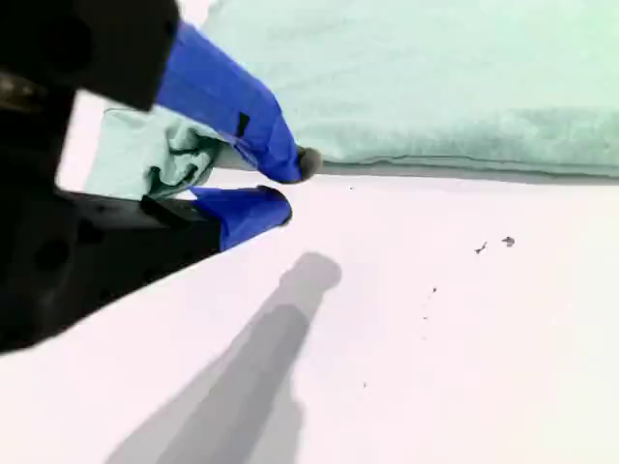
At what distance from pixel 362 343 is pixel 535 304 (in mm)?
52

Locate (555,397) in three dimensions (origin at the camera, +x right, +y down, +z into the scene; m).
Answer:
(0.053, 0.045, 0.101)

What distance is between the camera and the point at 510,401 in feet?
0.341

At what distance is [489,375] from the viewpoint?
11.0 centimetres

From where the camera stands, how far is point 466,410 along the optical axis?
0.350 feet

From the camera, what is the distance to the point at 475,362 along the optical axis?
0.114 metres

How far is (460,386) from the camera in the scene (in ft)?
0.365

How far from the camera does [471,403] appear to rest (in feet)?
0.352

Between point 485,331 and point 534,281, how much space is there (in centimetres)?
2.2

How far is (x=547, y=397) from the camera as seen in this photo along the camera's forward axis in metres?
0.101

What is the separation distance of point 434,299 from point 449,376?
2.6cm

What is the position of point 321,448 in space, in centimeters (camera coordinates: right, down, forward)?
(-0.3, 6.7, 11.5)

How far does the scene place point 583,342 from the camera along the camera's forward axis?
10.7cm

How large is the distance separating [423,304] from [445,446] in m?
0.042

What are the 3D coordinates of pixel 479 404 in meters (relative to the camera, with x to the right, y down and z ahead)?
(0.037, 0.050, 0.106)

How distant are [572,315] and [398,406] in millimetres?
53

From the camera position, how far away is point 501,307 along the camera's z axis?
12.1 cm

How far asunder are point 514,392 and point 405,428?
29mm
